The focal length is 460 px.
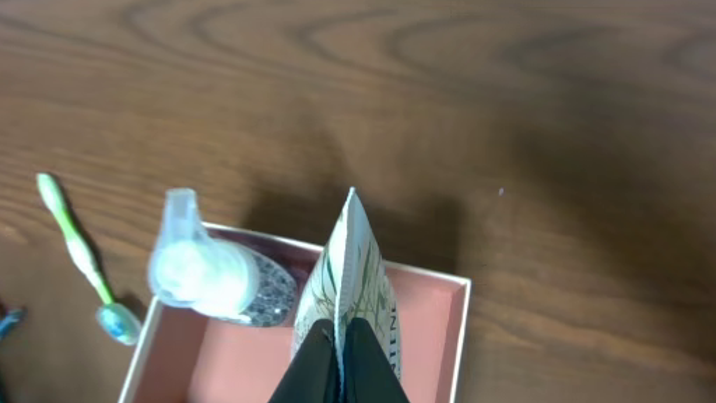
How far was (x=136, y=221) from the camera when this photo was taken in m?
0.40

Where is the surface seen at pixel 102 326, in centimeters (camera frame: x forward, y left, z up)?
(37.3, 21.5, -10.5)

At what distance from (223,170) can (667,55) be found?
0.40 metres

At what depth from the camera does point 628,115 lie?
384 millimetres

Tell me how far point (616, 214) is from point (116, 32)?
0.50m

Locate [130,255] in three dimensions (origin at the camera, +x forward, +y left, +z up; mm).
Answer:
(388, 199, -47)

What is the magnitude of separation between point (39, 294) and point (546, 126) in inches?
18.16

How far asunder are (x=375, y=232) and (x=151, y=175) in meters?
0.21

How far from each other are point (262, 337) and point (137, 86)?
0.28 m

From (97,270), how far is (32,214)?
96 millimetres

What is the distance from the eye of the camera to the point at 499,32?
416 millimetres

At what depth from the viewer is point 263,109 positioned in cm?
41.6

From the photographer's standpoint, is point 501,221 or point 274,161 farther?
point 274,161

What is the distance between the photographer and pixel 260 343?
0.36 metres

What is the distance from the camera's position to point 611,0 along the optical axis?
41.5 cm

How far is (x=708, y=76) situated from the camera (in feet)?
1.27

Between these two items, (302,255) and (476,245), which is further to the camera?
(476,245)

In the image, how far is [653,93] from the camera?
388 mm

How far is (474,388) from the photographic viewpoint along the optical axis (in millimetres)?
337

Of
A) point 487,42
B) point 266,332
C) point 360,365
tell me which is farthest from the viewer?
point 487,42

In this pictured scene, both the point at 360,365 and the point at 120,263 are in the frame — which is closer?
the point at 360,365

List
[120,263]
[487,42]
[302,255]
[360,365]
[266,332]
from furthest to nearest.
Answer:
[487,42] → [120,263] → [266,332] → [302,255] → [360,365]

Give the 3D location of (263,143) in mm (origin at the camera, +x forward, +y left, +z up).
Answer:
(407, 86, 53)
